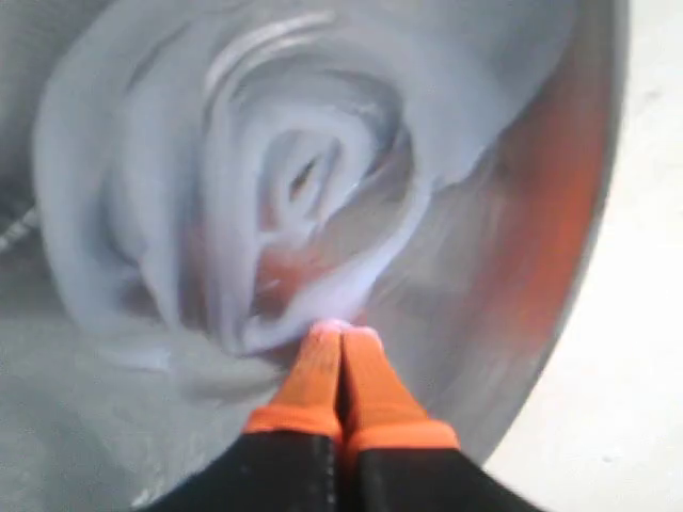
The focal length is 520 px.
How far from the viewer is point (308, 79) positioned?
0.302 feet

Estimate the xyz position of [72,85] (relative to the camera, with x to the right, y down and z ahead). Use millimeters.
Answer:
(-41, -22, 81)

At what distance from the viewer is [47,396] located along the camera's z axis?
0.345 feet

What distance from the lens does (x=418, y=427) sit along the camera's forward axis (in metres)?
0.08

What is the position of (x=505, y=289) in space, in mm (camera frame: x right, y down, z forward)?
(40, 14, 129)

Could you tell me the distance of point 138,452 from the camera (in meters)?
0.12

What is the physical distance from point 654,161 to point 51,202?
0.13 m

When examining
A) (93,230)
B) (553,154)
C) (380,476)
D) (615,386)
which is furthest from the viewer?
(615,386)

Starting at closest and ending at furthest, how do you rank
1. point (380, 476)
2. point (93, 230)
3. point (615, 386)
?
point (380, 476) < point (93, 230) < point (615, 386)

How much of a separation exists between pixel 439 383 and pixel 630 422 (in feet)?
0.30

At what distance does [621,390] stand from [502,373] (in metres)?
0.06

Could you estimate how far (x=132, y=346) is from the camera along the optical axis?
106mm

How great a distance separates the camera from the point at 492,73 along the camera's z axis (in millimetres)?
103

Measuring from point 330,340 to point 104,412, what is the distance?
4.9 centimetres

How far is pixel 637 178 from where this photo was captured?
0.13 meters

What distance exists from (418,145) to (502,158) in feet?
0.07

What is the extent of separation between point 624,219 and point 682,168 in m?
0.02

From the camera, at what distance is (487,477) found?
68mm

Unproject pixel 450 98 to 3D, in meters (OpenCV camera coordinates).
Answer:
(0.022, -0.026, 0.103)

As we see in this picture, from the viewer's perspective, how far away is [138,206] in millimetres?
93

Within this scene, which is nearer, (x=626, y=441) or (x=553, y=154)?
(x=553, y=154)

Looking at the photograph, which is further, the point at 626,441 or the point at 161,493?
the point at 626,441

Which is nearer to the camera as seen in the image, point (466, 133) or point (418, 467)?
point (418, 467)
